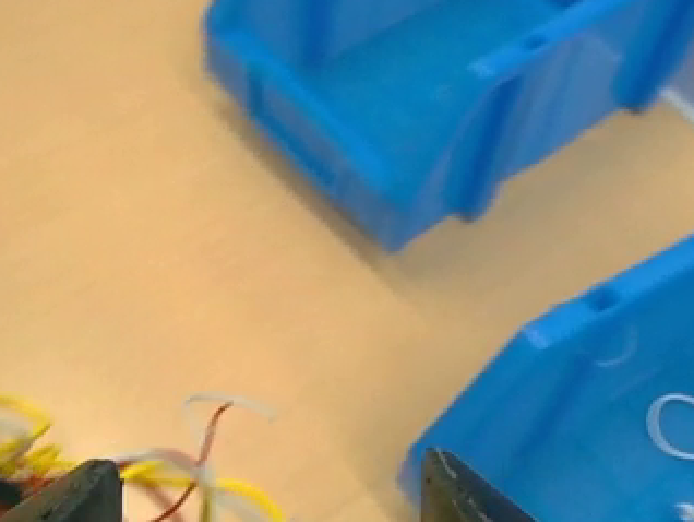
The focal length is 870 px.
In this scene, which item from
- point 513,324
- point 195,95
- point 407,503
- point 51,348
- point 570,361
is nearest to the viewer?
point 570,361

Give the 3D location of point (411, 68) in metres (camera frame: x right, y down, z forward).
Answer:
(0.036, -0.110, 0.517)

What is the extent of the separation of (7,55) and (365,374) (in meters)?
0.284

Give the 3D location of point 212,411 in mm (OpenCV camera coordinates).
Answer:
(-59, 67, 375)

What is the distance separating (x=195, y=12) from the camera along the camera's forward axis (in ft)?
1.753

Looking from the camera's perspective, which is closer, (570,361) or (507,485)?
(570,361)

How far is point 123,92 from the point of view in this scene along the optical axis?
0.488m

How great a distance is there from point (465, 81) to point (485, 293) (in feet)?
0.375

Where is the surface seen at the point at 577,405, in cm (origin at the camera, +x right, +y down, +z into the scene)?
(9.5, 6.0, 35.8)

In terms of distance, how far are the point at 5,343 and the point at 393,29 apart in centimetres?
29.4

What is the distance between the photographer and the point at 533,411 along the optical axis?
0.324 m

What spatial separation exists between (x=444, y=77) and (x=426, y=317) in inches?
6.52

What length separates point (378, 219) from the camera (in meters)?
0.404

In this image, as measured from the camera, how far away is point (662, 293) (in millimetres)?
307

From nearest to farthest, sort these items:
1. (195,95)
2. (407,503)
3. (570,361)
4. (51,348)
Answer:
(570,361) → (407,503) → (51,348) → (195,95)

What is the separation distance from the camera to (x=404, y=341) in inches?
16.01

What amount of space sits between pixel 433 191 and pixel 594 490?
14.9 centimetres

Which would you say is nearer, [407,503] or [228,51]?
[407,503]

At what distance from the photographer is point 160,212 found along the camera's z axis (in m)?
0.439

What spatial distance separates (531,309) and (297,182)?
0.137m

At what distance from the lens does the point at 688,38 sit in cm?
47.7

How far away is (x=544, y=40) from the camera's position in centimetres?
37.0

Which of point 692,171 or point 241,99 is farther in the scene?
point 692,171
